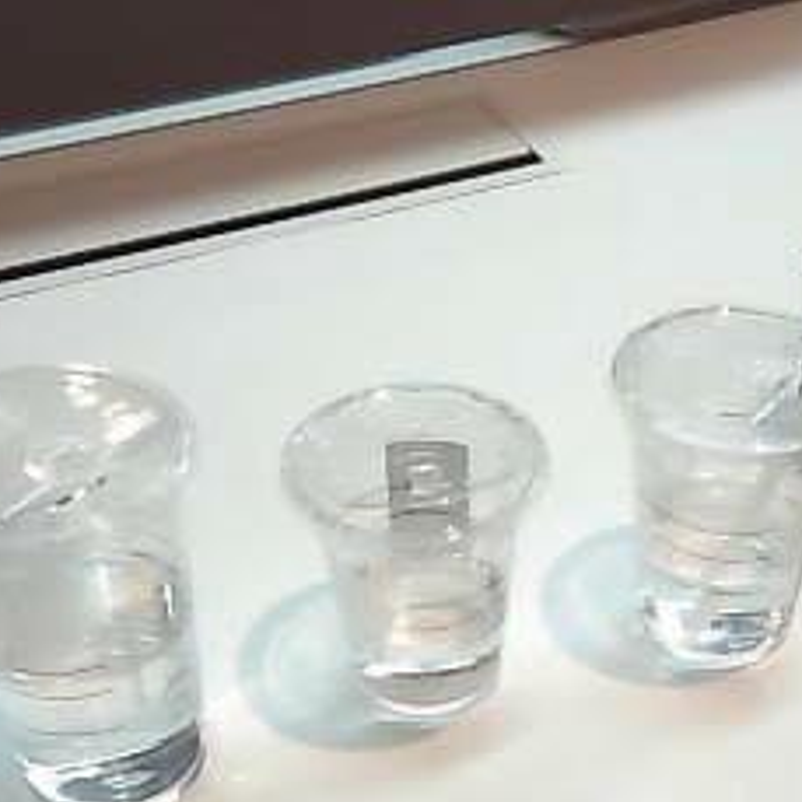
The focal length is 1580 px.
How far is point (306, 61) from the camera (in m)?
1.005
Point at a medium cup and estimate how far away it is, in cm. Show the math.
Location: (415, 481)
Edges: (386, 386), (496, 685)
Size in pixels = sqrt((496 - 386)**2 + (685 - 386)**2) = 319 px
Real size ~ 12.5 cm
Distance = focal length * real size / size in pixels = 1580 * 12.5 / 319 = 61.9 cm
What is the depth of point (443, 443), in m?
0.582
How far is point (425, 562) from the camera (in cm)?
56.4
